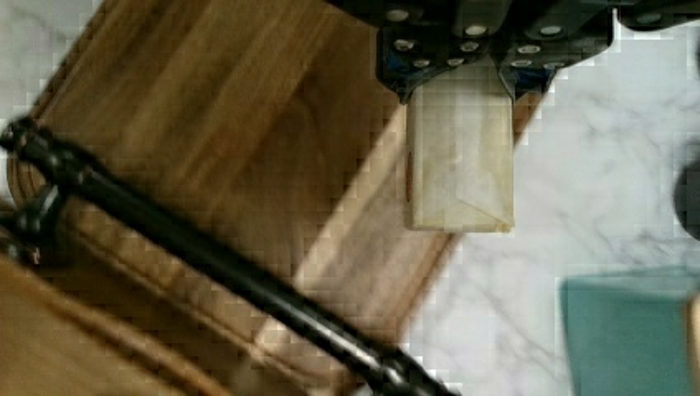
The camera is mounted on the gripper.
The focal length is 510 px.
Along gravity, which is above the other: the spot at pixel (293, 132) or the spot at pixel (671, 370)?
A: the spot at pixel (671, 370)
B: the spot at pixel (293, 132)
A: the spot at pixel (671, 370)
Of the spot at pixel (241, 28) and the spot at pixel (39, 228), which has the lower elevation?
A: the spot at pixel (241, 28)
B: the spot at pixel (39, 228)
A: the spot at pixel (241, 28)
